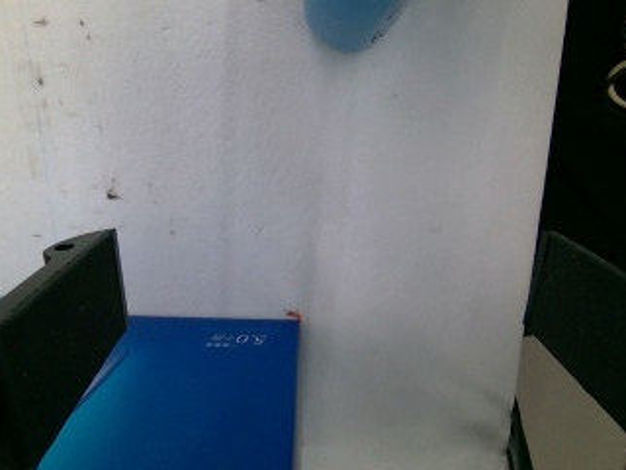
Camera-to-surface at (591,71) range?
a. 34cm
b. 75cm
a. 34cm
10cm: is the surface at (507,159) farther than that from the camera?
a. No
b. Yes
b. Yes
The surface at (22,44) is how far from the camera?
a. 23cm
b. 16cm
a. 23cm
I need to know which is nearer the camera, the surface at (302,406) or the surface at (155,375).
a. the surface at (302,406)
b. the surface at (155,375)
b. the surface at (155,375)
